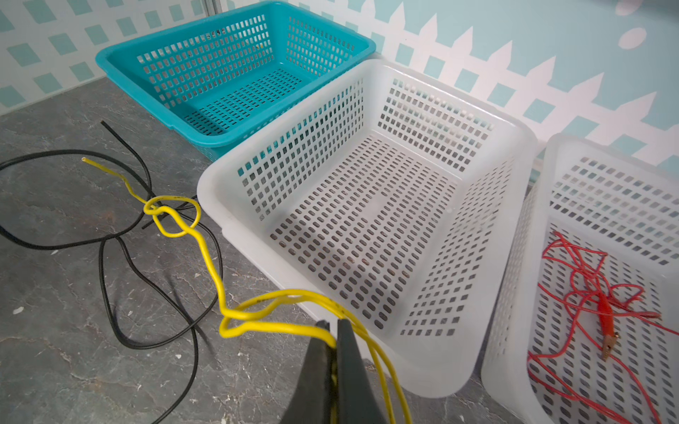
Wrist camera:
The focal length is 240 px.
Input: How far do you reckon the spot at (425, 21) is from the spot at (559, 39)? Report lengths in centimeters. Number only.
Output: 18.7
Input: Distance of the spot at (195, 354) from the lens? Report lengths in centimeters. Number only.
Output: 23.3
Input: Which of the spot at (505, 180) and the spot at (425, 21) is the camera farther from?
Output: spot at (425, 21)
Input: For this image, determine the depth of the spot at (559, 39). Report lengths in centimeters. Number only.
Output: 32.2
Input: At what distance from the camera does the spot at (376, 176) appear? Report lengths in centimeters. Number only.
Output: 37.6
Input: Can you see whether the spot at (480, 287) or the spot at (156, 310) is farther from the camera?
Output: spot at (156, 310)
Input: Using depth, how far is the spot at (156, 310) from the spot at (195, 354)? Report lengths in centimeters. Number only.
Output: 6.5
